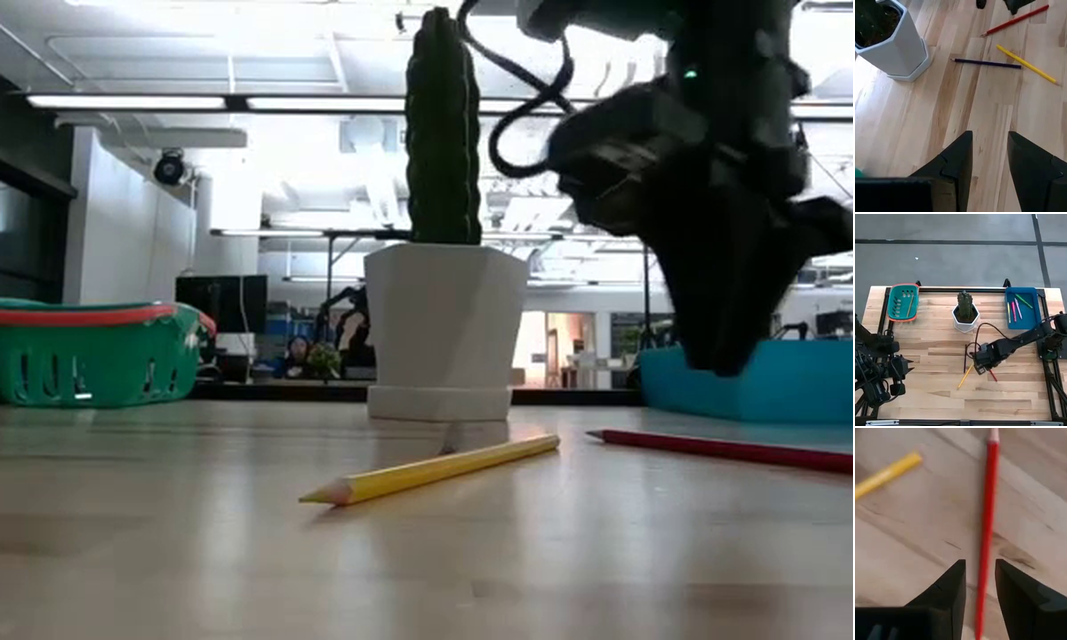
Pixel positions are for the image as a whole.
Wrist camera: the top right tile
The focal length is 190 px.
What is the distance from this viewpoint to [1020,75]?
41.1 cm

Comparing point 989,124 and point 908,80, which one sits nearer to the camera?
point 989,124

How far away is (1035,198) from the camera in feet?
0.227

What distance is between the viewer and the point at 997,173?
1.184 ft

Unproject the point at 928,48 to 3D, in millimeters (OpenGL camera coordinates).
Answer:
(-86, 152, -515)

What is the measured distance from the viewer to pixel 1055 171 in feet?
0.201

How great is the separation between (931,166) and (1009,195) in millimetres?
327

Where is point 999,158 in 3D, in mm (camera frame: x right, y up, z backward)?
(75, -102, -369)

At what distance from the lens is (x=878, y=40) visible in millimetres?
395

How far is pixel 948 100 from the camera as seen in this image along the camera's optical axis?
0.444 metres

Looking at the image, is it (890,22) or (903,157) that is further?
(903,157)

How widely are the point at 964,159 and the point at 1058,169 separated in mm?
33

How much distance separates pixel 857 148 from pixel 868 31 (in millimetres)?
274

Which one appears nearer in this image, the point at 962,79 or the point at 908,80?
the point at 962,79

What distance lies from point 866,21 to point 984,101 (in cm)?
27.1

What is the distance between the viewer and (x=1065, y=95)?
366 mm

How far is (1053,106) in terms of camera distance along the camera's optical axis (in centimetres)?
36.7

